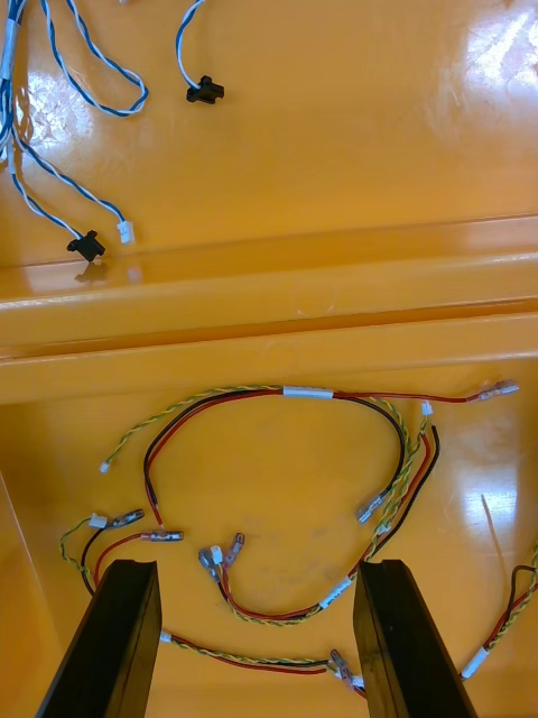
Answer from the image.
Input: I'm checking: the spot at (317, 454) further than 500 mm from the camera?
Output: No
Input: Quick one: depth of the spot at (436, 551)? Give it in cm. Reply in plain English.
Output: From the lens, the spot at (436, 551) is about 24.0 cm away.
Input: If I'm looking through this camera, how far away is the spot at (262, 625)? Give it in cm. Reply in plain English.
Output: The camera sees the spot at (262, 625) at a depth of 25.9 cm.
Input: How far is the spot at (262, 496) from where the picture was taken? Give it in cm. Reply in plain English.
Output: The spot at (262, 496) has a depth from the camera of 22.9 cm.
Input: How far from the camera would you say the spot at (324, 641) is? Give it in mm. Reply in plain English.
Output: The spot at (324, 641) appears at a camera distance of 262 mm.
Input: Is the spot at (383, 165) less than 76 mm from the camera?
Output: No
